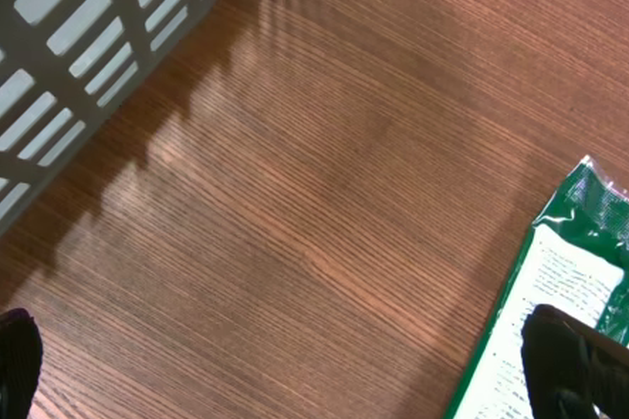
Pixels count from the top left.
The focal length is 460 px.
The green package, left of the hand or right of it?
Right.
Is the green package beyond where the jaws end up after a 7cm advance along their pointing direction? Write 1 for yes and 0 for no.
1
